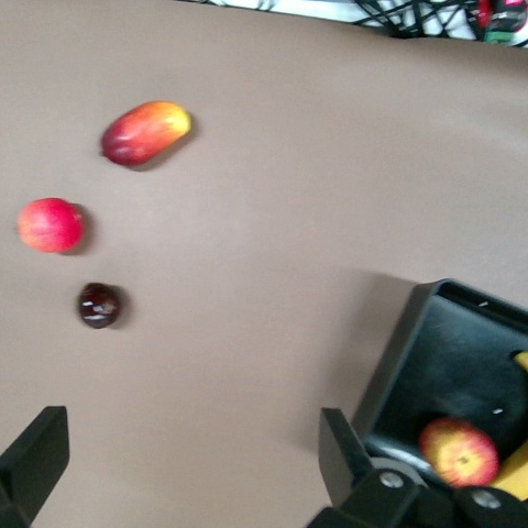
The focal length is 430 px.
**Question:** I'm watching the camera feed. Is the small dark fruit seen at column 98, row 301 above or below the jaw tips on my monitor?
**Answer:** In the image, the small dark fruit seen at column 98, row 301 is above the jaw tips.

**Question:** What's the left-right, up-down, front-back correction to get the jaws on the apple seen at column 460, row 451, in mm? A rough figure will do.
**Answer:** The three-part move needed to put the fingertips on the apple seen at column 460, row 451 is 273mm right, 164mm down and 286mm forward.

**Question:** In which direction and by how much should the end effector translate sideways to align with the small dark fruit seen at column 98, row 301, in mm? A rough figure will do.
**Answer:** To be in line with the small dark fruit seen at column 98, row 301, the fingertips should slide 148mm left.

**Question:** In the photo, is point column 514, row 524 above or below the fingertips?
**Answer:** In the photo, point column 514, row 524 is below the fingertips.

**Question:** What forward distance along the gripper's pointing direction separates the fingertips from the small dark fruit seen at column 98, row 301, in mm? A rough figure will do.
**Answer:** The remaining forward travel before the fingers are even with the small dark fruit seen at column 98, row 301 is 389mm.

